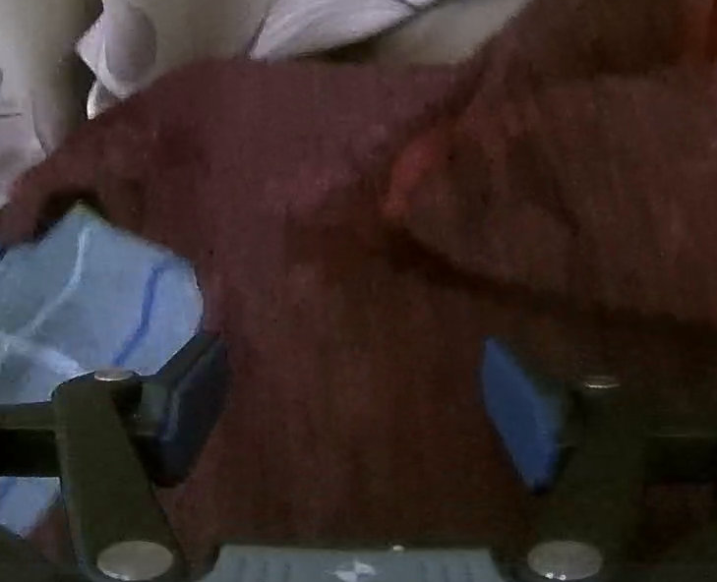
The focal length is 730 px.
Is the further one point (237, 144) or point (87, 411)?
point (237, 144)

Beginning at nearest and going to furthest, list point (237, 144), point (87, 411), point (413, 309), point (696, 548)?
point (696, 548) → point (87, 411) → point (413, 309) → point (237, 144)

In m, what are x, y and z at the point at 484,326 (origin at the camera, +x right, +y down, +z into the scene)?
(0.036, 0.011, 0.207)

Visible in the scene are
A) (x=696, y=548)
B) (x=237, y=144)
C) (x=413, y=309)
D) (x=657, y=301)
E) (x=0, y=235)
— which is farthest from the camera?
(x=0, y=235)

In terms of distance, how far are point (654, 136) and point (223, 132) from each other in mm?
233

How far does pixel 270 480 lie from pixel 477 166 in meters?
0.118

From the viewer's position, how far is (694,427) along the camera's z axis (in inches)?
3.38

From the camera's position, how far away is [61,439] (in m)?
0.080

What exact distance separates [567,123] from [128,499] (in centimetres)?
19.7

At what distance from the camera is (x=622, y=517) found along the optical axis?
0.067m

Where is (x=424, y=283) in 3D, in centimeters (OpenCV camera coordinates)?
(2.1, -0.2, 22.9)

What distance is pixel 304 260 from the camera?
0.264 meters

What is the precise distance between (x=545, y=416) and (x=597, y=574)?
35mm

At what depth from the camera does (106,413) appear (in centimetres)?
8.8

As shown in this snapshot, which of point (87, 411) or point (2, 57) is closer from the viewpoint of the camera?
point (87, 411)

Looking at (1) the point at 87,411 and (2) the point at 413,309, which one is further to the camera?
(2) the point at 413,309

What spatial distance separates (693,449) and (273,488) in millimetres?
139

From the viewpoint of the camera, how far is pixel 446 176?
0.234 meters

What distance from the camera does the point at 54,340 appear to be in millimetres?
365

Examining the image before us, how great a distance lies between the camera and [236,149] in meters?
0.353

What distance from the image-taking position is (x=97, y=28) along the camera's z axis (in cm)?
57.1

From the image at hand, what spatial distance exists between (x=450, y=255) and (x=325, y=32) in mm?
301

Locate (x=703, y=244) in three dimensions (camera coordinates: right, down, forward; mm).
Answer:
(91, -10, 178)
